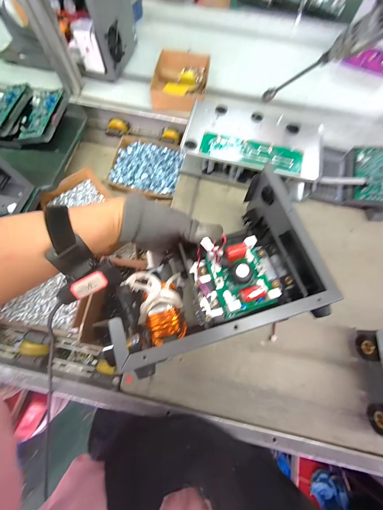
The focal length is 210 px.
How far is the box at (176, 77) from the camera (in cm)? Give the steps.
Opposite edges: (181, 50), (181, 112)
True span ≈ 16.4 cm
Apparent span = 112 - 50 = 62 px
Distance = focal length · true span / apparent span = 210 · 16.4 / 62 = 55.5 cm
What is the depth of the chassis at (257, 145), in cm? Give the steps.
Opposite edges: (185, 130), (322, 164)
True span ≈ 31.1 cm
Apparent span = √((322 - 185)² + (164 - 130)²) = 141 px
Distance = focal length · true span / apparent span = 210 · 31.1 / 141 = 46.3 cm
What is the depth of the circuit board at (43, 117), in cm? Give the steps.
Opposite edges: (61, 89), (18, 140)
True span ≈ 15.0 cm
Apparent span = √((61 - 18)² + (140 - 89)²) = 67 px
Distance = focal length · true span / apparent span = 210 · 15.0 / 67 = 47.0 cm
